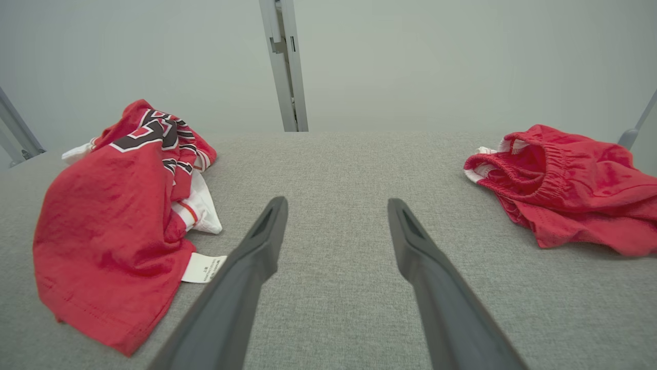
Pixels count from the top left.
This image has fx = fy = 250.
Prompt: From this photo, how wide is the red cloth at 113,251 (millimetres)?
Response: 137 mm

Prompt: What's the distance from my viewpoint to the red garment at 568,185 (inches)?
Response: 8.2 in

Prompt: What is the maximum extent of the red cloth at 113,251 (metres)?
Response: 0.211 m

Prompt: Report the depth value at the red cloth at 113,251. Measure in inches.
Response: 8.0 in

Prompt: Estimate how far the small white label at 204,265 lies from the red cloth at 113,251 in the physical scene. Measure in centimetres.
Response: 7.2 cm

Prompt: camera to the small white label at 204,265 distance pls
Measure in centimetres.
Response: 22.0 cm

